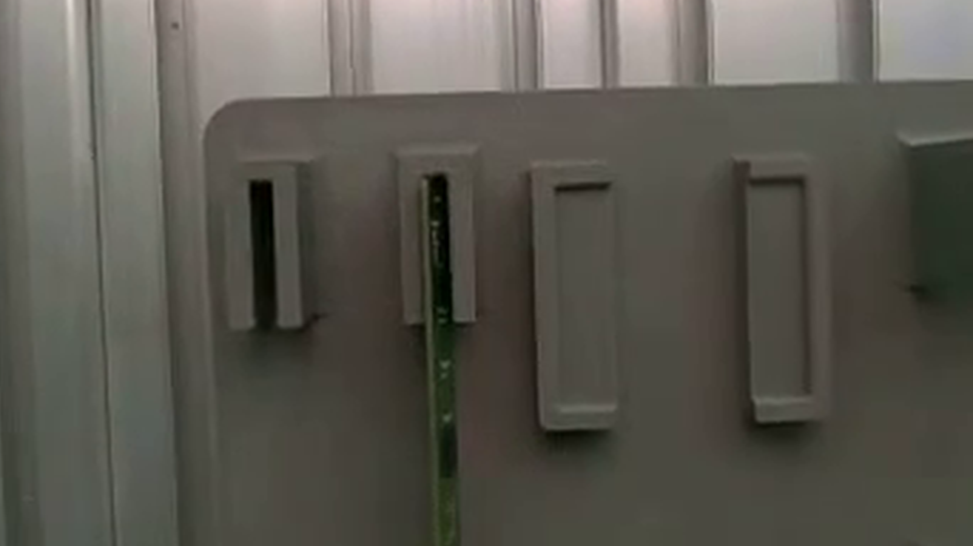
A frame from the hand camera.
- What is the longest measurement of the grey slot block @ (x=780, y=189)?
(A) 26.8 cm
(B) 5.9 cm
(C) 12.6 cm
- (B) 5.9 cm
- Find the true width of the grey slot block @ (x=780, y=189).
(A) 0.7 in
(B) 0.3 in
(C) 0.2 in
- (A) 0.7 in
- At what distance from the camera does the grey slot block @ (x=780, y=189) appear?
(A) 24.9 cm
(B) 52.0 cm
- (A) 24.9 cm
